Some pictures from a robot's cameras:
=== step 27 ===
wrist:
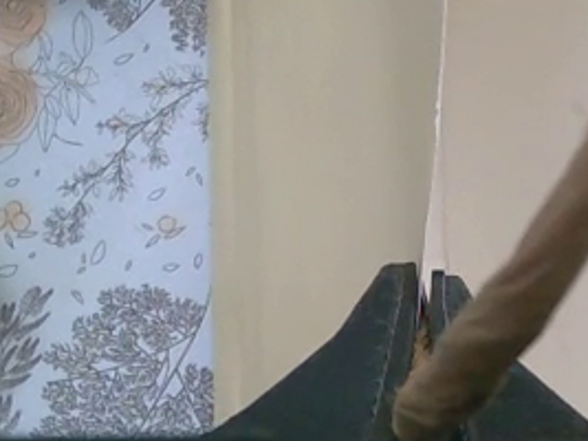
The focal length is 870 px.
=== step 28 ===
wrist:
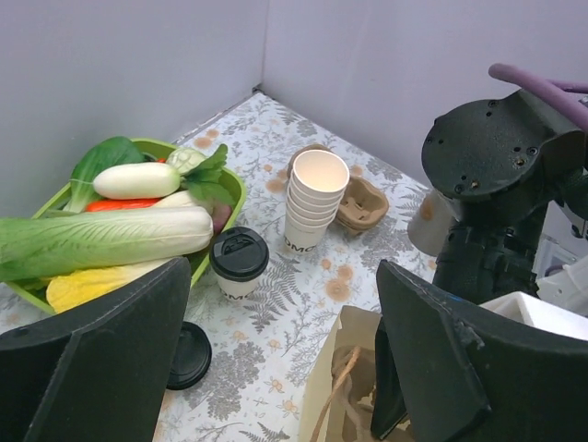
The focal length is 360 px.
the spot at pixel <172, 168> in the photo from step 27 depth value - 404 mm
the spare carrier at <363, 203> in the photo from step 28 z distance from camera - 741 mm
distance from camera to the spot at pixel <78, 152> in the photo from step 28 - 625 mm
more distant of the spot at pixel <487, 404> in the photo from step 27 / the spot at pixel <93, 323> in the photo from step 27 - the spot at pixel <93, 323> in the photo from step 27
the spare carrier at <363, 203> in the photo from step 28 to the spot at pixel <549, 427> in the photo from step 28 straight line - 695 mm
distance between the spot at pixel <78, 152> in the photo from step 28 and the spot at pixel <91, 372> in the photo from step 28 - 662 mm
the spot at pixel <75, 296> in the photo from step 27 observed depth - 404 mm
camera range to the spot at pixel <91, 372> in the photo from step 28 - 75 mm
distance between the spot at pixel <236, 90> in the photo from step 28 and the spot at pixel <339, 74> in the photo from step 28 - 265 mm
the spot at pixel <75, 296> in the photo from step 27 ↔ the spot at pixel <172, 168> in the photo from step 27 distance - 70 mm
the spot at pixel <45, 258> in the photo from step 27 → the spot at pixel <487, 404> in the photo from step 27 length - 341 mm
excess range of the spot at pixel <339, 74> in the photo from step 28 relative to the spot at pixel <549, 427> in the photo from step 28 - 803 mm
